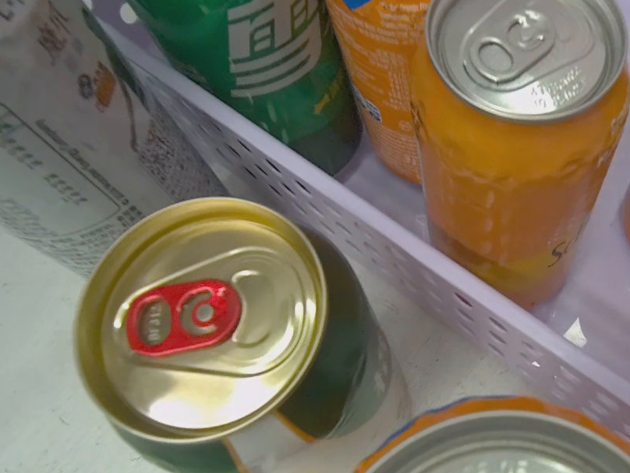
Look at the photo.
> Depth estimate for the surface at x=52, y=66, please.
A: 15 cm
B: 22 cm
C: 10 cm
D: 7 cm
A
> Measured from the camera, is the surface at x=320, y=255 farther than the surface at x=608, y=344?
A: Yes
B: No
B
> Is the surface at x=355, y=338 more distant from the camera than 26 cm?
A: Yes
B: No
B
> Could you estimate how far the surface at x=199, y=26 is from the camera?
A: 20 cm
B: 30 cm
A
